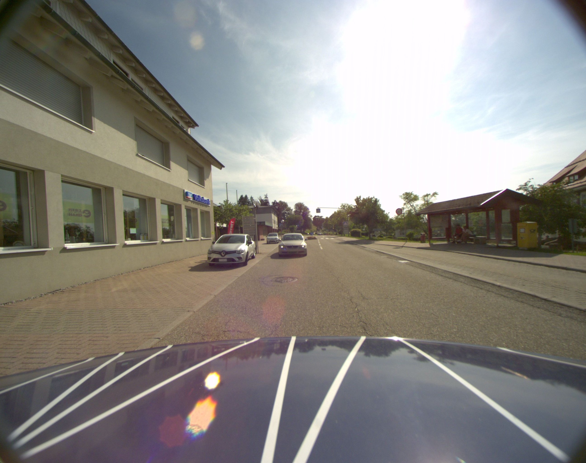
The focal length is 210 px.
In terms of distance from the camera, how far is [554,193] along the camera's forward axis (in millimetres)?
22167

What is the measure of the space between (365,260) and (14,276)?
11.3 m

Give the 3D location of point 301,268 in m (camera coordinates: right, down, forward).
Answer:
(0.31, 1.48, 8.79)

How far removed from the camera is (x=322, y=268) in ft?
28.4

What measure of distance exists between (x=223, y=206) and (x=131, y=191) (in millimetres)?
12375

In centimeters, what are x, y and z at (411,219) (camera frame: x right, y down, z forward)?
(3708, -454, 6509)

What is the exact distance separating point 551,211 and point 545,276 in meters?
26.6

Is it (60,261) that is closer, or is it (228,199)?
(60,261)

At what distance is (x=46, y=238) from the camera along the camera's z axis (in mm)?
5113

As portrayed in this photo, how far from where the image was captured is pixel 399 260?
33.6 ft

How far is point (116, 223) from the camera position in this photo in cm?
713

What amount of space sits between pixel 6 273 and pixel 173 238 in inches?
267

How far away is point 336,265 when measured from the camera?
9.33 meters

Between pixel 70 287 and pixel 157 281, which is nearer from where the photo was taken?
pixel 70 287

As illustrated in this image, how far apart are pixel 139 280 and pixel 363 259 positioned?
9749 mm

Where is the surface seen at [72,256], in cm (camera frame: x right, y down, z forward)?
(-614, 61, 571)

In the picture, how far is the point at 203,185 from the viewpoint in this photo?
14287 mm

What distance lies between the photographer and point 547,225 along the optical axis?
72.7 feet

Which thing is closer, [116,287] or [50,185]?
[50,185]

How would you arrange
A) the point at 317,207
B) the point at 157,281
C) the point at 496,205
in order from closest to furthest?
the point at 157,281 → the point at 496,205 → the point at 317,207

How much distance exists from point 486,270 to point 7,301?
42.4ft

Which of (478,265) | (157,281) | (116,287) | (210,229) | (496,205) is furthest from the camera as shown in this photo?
(210,229)

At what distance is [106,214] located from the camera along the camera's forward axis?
23.0 ft
